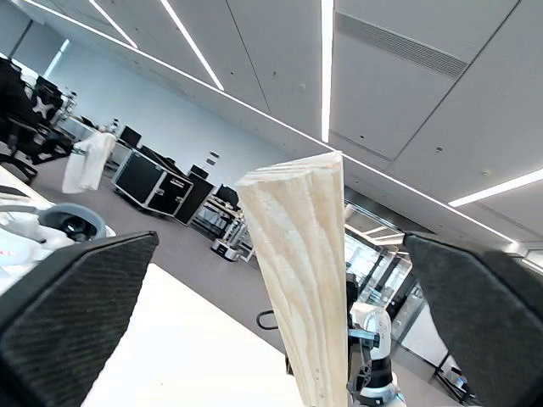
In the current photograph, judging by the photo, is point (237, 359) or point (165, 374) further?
point (237, 359)

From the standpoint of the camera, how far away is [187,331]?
1.975 feet

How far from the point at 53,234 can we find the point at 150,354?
38.5 cm

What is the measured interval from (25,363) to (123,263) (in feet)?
0.105

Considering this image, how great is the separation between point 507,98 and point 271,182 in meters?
2.712

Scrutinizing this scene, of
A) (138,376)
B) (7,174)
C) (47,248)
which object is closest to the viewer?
(138,376)

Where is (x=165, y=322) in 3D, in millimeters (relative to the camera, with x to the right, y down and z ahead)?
(-254, 229, 588)

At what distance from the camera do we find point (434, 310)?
77 mm

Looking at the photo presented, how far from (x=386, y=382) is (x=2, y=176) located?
118.7cm

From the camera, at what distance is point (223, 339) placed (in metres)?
0.653

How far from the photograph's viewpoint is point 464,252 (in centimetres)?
6.7

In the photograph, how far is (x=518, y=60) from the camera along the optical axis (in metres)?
1.665

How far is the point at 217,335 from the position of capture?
2.149 feet

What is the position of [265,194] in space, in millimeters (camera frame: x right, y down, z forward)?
(-5, -12, 113)

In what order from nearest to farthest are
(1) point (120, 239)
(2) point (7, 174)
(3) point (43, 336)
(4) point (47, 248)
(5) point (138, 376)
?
(3) point (43, 336) → (1) point (120, 239) → (5) point (138, 376) → (4) point (47, 248) → (2) point (7, 174)

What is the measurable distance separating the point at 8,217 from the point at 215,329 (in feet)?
1.705

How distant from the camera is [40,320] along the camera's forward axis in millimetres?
44

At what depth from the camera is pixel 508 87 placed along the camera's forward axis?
1.872 m

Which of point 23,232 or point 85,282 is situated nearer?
point 85,282

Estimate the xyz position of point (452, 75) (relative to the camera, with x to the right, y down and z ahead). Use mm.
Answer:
(1392, -1164, 2038)

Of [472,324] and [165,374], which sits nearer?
[472,324]

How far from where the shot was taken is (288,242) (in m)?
0.117

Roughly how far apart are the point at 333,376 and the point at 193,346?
0.506m
